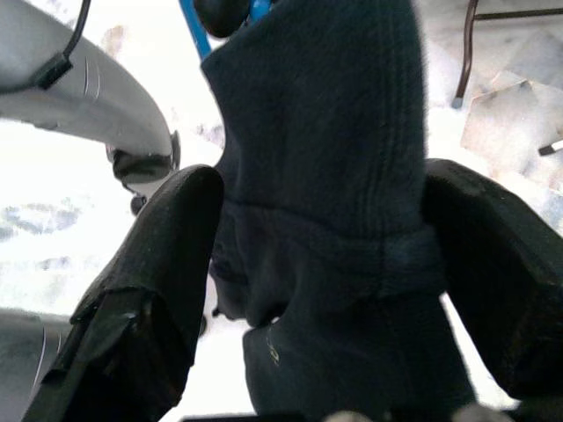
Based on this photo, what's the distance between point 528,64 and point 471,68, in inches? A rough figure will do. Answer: 7 in.
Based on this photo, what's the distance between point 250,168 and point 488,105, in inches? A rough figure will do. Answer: 43 in.
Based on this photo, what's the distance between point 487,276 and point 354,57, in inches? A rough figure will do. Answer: 2 in.
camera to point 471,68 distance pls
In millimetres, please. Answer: 1008 mm.
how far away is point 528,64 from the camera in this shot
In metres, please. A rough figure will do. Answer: 1.03 m.
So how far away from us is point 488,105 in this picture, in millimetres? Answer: 985 mm.
